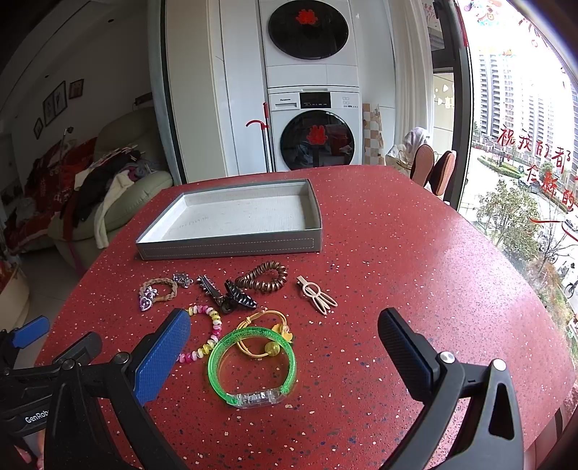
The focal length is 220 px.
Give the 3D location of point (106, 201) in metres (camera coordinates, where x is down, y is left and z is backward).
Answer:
(-0.241, 0.944, -0.895)

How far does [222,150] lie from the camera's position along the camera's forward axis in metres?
1.12

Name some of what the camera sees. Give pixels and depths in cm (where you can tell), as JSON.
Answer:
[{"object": "green bangle", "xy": [253, 365]}, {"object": "brown coil hair tie", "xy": [262, 277]}, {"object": "empty grey tray", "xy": [231, 246], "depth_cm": 30.0}, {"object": "beige hair clip", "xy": [317, 298], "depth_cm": 23.1}, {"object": "purple heart charm", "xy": [146, 300], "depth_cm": 23.6}, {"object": "yellow cord bracelet", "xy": [272, 349]}]

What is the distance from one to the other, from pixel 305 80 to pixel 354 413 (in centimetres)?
151.5

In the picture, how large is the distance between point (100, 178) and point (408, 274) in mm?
1452

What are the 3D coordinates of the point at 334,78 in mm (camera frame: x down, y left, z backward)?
(-1054, -324, -1076)

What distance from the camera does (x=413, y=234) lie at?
0.32 m

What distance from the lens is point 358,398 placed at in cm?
14.1

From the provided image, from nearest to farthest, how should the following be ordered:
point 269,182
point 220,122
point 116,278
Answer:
1. point 116,278
2. point 269,182
3. point 220,122

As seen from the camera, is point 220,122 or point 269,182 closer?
point 269,182

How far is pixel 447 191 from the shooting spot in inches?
39.45

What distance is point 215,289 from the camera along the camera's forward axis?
253 millimetres

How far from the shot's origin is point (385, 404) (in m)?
0.13

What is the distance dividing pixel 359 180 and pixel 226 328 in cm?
48.6

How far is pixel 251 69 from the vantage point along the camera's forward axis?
1.08m

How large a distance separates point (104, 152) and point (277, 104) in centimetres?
145.0

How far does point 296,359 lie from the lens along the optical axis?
0.587 feet

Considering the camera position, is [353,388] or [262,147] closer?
[353,388]
